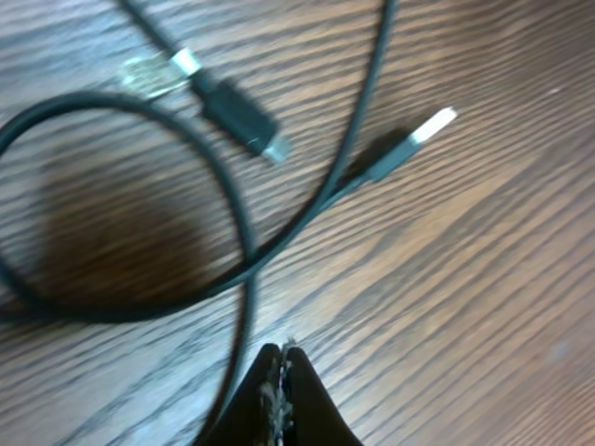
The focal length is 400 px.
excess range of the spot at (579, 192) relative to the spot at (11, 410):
3.0 inches
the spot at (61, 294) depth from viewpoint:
4.2 inches
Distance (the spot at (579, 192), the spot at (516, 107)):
2.2 inches
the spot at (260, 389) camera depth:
2.7 inches
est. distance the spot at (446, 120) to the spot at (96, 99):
4.0 inches
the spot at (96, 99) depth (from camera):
4.0 inches
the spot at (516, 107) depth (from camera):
6.3 inches
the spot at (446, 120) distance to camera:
5.0 inches
